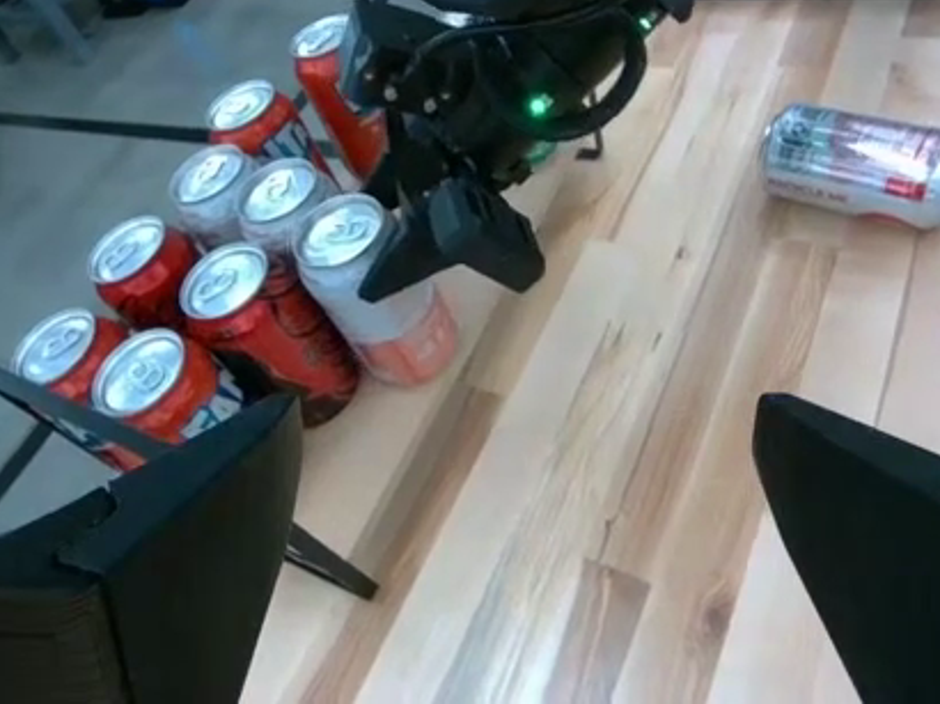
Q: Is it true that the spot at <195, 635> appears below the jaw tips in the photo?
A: Yes.
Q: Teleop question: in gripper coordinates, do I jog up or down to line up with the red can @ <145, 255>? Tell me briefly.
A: Move the gripper down.
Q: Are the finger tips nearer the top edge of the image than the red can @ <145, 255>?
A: No.
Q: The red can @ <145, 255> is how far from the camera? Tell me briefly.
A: The camera is 452 mm from the red can @ <145, 255>.
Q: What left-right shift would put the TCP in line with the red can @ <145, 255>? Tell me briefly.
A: That's 204 mm left.
